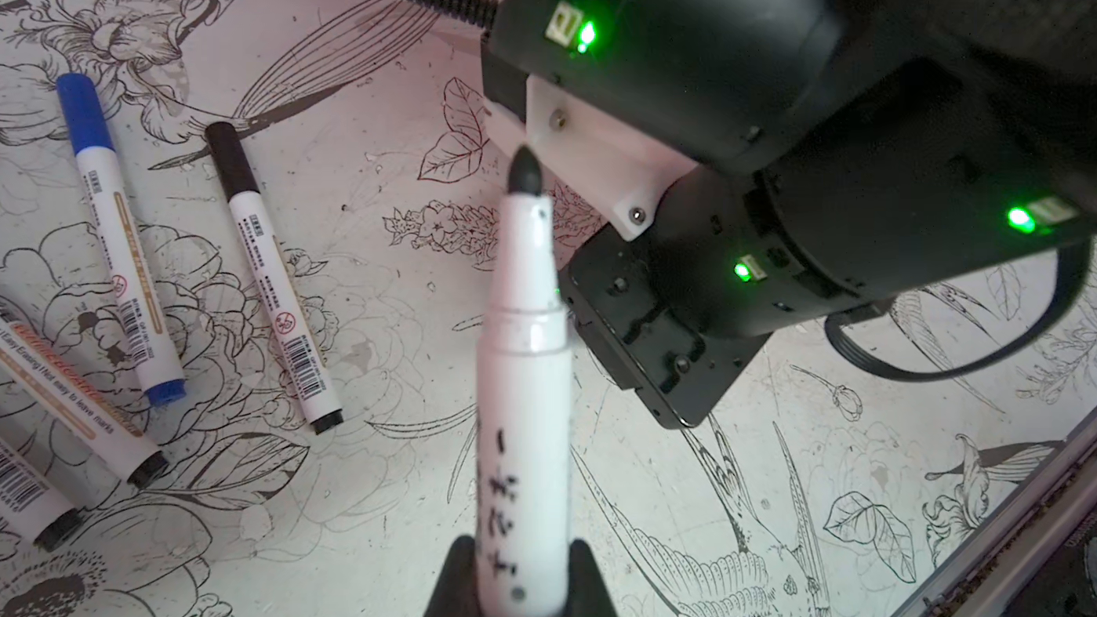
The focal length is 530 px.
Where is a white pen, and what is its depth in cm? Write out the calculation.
Position in the image: (522, 380)
Endpoints: (477, 448), (569, 448)
Size in pixels = 569 - 477 = 92 px
True size ≈ 1.2 cm
Depth = focal length · true size / size in pixels = 530 · 1.2 / 92 = 6.9 cm
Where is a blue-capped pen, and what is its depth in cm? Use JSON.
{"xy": [121, 241], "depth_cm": 20.9}
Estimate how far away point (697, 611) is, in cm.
25.3
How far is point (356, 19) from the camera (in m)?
0.292
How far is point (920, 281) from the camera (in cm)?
11.8
